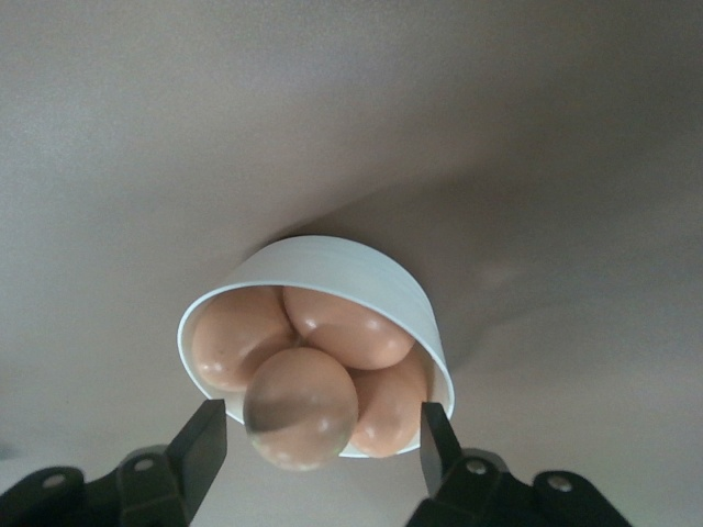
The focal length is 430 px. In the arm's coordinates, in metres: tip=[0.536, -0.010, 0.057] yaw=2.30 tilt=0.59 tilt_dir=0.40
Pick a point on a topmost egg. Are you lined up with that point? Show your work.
Topmost egg: pixel (301, 406)
Where the gripper would land: (326, 419)
Gap right in the image ~ -0.006 m
Gap up in the image ~ 0.020 m
Image right, in the arm's axes = (cos(yaw), sin(yaw)) = (cos(2.30), sin(2.30)) = (-0.666, 0.746)
Image up, in the arm's axes = (-sin(yaw), cos(yaw)) = (-0.746, -0.666)
Move = gap right * image right + gap up * image up = -0.006 * (-0.666, 0.746) + 0.020 * (-0.746, -0.666) = (-0.011, -0.018) m
Target = tip + move = (0.536, -0.010) + (-0.011, -0.018) = (0.525, -0.028) m
Length of the move = sqrt((-0.011)**2 + (-0.018)**2) = 0.021 m
Lined up (within 0.02 m)? 0.021 >= 0.02, so no
